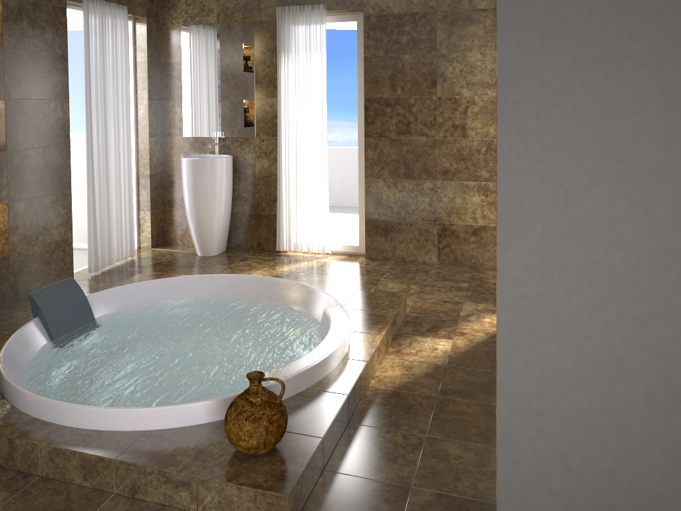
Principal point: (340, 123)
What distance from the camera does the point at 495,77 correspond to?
4.69m

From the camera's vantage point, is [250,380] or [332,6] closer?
[250,380]

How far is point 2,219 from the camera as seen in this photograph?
3987 mm

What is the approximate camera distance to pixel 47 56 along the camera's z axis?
4.30 meters

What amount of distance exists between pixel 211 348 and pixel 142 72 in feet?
10.4

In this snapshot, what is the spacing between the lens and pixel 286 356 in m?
2.96

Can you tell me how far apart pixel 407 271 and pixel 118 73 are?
2.99 m

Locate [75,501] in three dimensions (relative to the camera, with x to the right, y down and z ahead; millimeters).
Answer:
(-926, 1321, 2008)

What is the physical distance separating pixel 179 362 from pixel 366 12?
3.19 metres

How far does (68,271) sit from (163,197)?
1.31 m

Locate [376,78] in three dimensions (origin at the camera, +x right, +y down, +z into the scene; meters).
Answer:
(0.31, -0.39, 4.99)

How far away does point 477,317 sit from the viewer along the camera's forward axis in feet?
12.1

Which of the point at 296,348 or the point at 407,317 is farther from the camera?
the point at 407,317

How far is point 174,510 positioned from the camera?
1.96 m

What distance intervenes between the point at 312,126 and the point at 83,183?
235cm

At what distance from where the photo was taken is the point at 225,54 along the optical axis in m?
5.41

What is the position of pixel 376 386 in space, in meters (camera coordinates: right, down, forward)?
(0.17, 1.28, 2.80)

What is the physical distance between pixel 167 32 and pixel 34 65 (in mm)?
1589

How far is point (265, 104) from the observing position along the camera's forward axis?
17.4 ft

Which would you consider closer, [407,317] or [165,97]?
[407,317]

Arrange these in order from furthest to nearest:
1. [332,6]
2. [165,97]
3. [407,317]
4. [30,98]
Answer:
[165,97], [332,6], [30,98], [407,317]

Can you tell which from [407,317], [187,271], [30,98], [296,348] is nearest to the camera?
[296,348]

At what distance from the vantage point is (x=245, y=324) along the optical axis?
3390 millimetres
